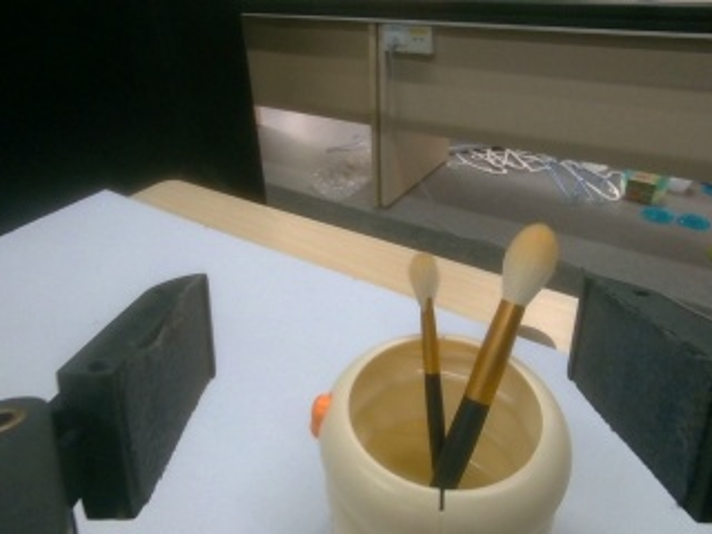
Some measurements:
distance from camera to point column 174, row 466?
About 29.4 centimetres.
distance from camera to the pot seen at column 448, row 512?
About 16.8 centimetres.
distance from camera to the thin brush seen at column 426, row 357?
About 22.8 centimetres.
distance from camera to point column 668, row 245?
About 167.5 centimetres.
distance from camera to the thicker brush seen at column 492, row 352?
About 21.7 centimetres.
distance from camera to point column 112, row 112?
About 112.3 centimetres.
